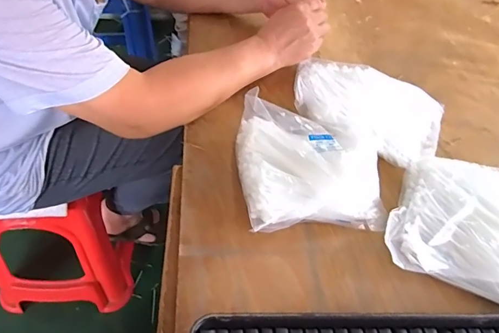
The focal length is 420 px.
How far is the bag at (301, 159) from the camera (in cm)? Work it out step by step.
Edges: (235, 157), (377, 157)
Physical span ≈ 18.9 cm
Apparent span = 377 - 235 = 142 px
Distance from the camera = focal length · physical span / apparent span = 420 · 18.9 / 142 = 55.9 cm
